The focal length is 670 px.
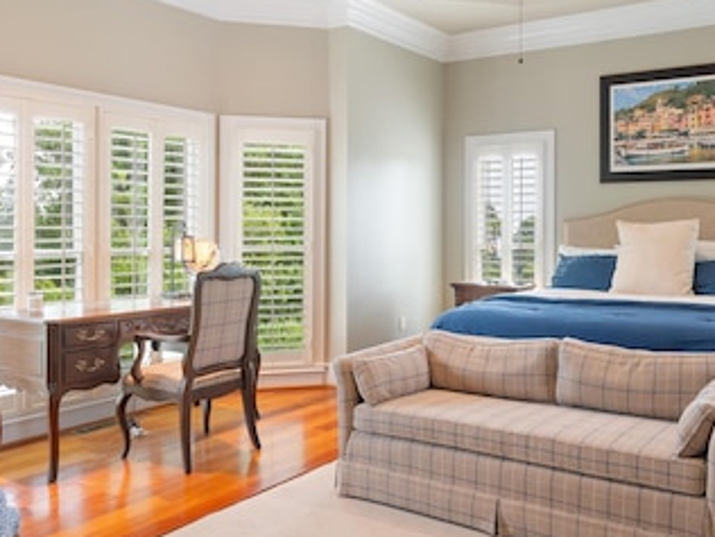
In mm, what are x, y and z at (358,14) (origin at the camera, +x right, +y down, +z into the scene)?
(29, -2020, 5301)

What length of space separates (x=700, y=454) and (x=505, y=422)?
0.80 metres

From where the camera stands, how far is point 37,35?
442 centimetres

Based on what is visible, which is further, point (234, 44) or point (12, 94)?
point (234, 44)

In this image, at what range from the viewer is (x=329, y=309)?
18.3ft

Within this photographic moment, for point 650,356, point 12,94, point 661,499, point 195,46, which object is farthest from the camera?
point 195,46

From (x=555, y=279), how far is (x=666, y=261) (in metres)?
0.86

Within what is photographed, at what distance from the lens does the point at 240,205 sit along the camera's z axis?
545 centimetres

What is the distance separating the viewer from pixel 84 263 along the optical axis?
4697 millimetres

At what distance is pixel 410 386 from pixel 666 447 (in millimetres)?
1301

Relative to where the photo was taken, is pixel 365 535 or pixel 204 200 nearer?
pixel 365 535

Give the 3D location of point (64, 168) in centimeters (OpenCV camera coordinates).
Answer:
(-179, -64, 458)

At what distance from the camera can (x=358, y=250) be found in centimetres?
552

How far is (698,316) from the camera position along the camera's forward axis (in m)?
3.40

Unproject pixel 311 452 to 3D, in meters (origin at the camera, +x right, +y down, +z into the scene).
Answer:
(-0.23, 1.04, 4.05)

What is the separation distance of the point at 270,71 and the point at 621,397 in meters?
3.80

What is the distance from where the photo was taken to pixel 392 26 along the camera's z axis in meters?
5.62

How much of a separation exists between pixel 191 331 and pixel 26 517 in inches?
41.3

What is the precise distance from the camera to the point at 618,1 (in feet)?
16.4

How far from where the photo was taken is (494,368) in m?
3.27

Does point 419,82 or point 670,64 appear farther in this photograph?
point 419,82

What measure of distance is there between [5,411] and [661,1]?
17.6 feet

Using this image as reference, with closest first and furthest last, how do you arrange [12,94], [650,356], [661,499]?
[661,499]
[650,356]
[12,94]
